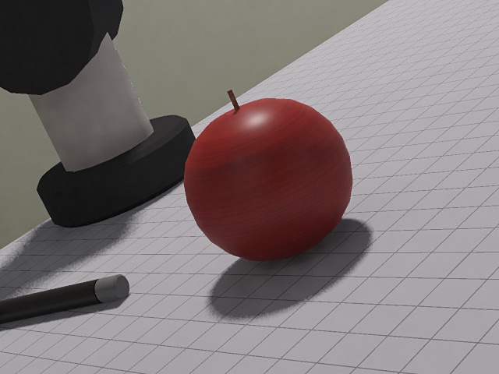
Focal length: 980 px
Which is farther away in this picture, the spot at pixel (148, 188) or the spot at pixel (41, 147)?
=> the spot at pixel (41, 147)
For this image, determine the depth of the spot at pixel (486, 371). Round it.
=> around 32 centimetres
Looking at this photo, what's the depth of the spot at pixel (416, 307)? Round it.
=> around 38 centimetres
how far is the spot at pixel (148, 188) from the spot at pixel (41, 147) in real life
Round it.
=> around 298 centimetres
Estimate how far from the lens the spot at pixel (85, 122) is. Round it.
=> around 70 centimetres
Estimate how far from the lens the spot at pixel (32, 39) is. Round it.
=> around 66 centimetres
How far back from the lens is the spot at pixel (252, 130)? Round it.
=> around 45 centimetres
